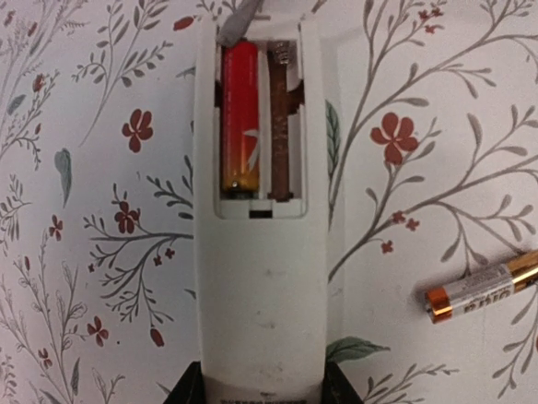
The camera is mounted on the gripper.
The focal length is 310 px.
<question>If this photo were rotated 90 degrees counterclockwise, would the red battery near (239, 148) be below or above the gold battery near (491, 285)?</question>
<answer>Below</answer>
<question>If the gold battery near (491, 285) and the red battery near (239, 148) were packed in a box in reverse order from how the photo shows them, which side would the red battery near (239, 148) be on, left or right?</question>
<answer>Right</answer>
